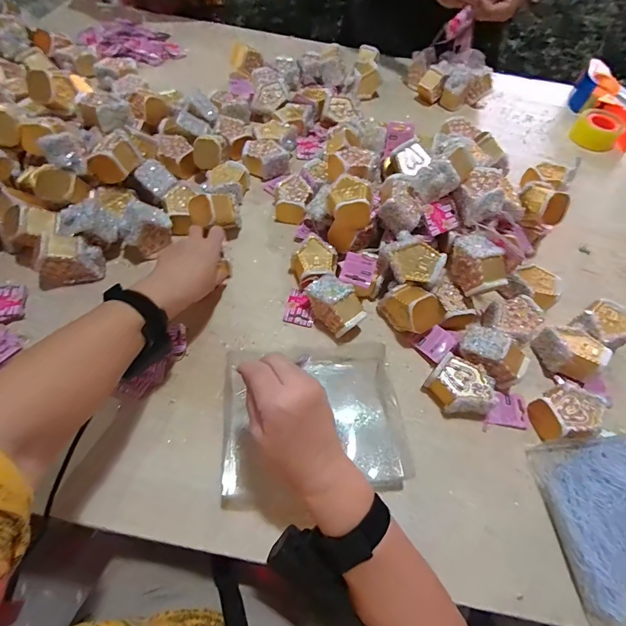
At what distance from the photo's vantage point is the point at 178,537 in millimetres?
386

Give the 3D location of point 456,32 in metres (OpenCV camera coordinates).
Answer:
(0.318, -0.621, 0.803)

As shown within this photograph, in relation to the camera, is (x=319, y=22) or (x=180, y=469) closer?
(x=180, y=469)

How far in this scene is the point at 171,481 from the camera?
41.6cm

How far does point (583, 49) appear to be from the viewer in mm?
1898

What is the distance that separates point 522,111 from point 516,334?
707 mm

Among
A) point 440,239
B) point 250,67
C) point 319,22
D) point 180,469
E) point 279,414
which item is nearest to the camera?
point 279,414

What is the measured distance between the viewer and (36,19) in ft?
2.69

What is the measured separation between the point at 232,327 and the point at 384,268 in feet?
0.78

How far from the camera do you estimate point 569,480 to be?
1.425 feet

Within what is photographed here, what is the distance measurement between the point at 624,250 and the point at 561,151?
0.28 m

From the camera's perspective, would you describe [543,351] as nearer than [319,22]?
Yes

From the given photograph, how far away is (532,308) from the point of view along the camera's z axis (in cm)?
51.8

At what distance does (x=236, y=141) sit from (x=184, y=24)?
53.7cm

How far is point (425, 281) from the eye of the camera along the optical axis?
51.0cm

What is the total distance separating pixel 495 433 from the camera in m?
0.47

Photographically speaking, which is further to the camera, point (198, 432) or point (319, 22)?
point (319, 22)

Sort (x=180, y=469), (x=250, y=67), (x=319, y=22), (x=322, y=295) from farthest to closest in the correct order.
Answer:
(x=319, y=22)
(x=250, y=67)
(x=322, y=295)
(x=180, y=469)

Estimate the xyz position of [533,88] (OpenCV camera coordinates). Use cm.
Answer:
(59.6, -60.5, 98.0)

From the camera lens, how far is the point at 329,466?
0.30 m

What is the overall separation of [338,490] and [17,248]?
0.58m

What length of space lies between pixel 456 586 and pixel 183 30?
4.135ft

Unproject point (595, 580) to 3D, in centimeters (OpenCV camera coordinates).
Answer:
(29.6, 28.1, 38.2)
